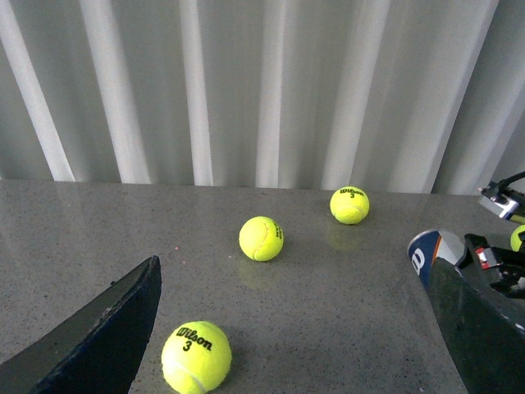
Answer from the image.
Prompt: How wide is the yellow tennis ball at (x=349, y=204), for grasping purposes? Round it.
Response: About 3in.

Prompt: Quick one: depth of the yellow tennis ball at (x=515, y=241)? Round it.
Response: About 21in.

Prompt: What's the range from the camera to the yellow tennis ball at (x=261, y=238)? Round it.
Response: About 19in.

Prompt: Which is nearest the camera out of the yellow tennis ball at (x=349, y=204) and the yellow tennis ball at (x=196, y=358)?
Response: The yellow tennis ball at (x=196, y=358).

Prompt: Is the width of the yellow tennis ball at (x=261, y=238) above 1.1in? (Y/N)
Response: Y.

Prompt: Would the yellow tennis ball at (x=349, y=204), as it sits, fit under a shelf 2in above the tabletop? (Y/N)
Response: N.

